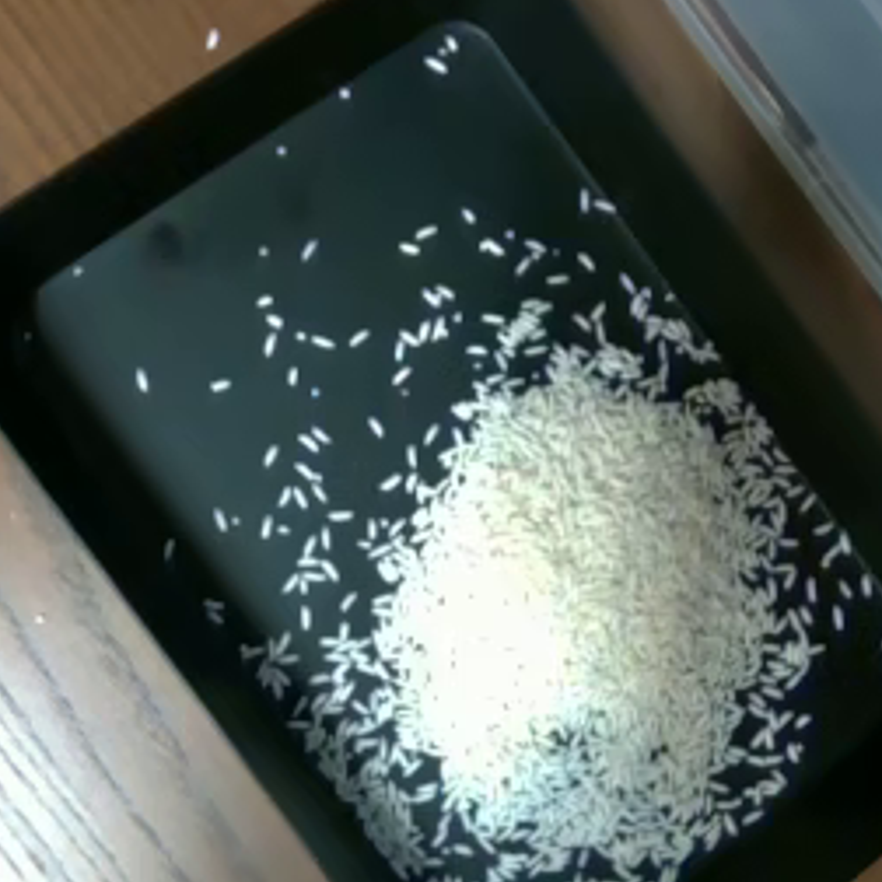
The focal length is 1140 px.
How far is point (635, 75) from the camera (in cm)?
34.5
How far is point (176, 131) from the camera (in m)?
0.312
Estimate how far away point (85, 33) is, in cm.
32.4
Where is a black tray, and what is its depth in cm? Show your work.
Pixel: (106, 278)
Edge pixels: (213, 708), (778, 301)
Span in the image = √((778 - 213)² + (708 - 301)²) = 696 px
Physical span ≈ 19.9 cm
Depth = focal length · physical span / span in the image = 1140 · 19.9 / 696 = 32.6 cm
